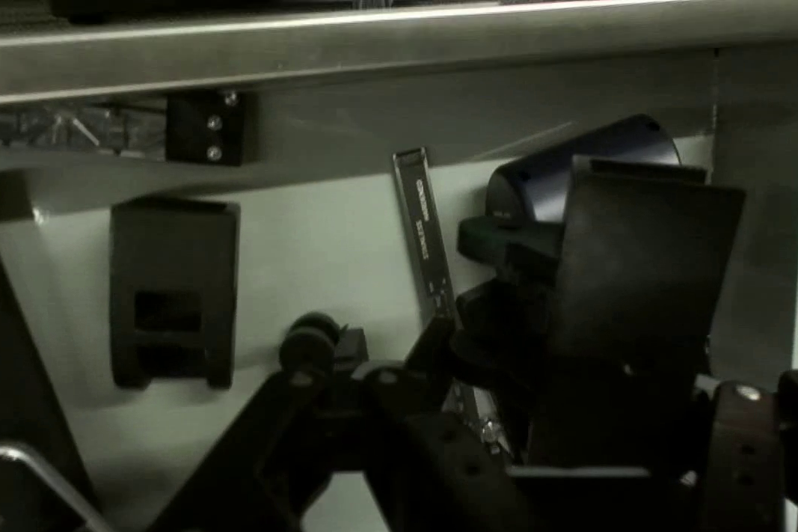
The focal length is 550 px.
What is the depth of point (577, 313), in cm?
13.6
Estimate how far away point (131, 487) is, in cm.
26.8
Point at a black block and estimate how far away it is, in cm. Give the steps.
Pixel: (174, 292)
Endpoints: (172, 377), (174, 198)
Size in the image = sqrt((174 - 172)**2 + (377 - 198)**2) = 179 px
Real size ~ 7.3 cm
Depth = focal length * real size / size in the image = 550 * 7.3 / 179 = 22.4 cm
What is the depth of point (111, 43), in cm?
16.2
